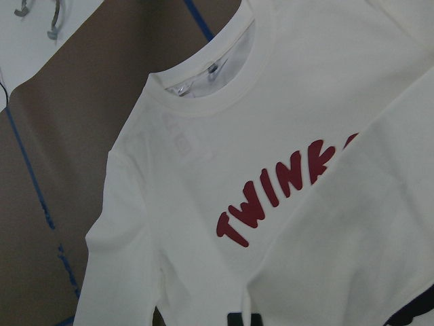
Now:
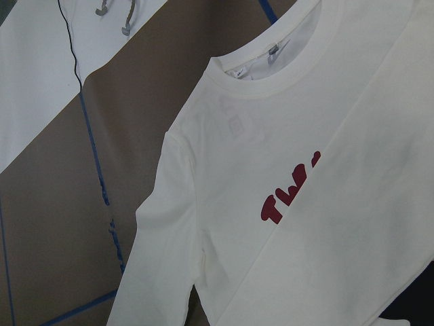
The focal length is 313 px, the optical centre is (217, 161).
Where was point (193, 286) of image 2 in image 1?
[155, 308]
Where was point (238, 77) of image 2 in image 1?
[179, 94]
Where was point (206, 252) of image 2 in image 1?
[163, 272]
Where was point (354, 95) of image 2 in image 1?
[292, 114]
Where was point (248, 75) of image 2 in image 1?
[189, 92]
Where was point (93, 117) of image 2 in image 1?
[26, 135]
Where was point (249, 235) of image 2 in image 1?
[204, 252]
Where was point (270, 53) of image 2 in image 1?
[210, 71]
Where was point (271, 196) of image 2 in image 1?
[224, 213]
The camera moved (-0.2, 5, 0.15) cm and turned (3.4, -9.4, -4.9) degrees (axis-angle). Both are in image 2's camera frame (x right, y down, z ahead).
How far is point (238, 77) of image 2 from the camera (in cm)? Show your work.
Match in image 1: (179, 94)
Lens distortion: small
With the camera's turn undone = (179, 94) rotated by (-3.4, 9.4, 4.9) degrees = (236, 113)
Parallax in y = 113 - 77 = 36 px
Pixels from centre = 113 - 161 = -48 px
Depth = (focal length · move down - pixels from centre · move ahead) / parallax = (313 · 5 - (-48) · 0.15) / 36 = (1565 - (-7.2)) / 36 = 1572.2 / 36 = 43.7 cm
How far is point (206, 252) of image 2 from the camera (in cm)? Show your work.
Match in image 1: (163, 272)
Lens distortion: small
With the camera's turn undone = (163, 272) rotated by (-3.4, 9.4, 4.9) degrees = (204, 288)
Parallax in y = 288 - 252 = 36 px
Pixels from centre = 288 - 161 = 127 px
Depth = (focal length · move down - pixels from centre · move ahead) / parallax = (313 · 5 - 127 · 0.15) / 36 = (1565 - 19.05) / 36 = 1545.95 / 36 = 42.9 cm
